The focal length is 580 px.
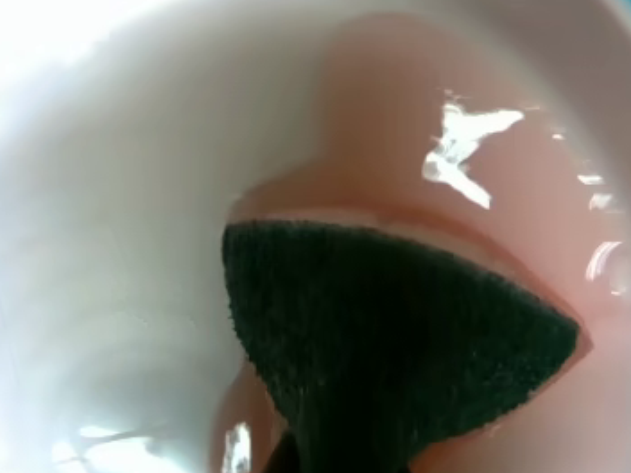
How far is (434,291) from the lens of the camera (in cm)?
8.9

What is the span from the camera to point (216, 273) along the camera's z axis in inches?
3.75

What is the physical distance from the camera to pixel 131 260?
9.6 cm

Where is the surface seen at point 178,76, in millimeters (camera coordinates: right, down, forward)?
(-21, -25, 92)

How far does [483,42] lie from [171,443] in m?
0.084

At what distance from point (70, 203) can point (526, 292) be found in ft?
0.246

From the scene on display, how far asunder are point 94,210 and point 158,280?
1.5cm

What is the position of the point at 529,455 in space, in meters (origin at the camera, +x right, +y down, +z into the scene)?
(0.037, 0.038, 0.099)

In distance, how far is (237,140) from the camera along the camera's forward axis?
0.303ft

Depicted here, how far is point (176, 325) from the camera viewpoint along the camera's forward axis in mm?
97

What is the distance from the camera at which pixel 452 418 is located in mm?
89

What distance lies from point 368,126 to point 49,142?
0.051m

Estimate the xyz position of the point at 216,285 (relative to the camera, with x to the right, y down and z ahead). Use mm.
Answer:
(-16, 8, 95)

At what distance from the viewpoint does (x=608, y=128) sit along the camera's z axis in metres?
0.090

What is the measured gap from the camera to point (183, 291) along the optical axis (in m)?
0.096

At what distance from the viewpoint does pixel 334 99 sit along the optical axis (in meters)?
0.091

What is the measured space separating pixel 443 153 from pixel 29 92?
0.218ft

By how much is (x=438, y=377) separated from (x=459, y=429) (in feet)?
0.034
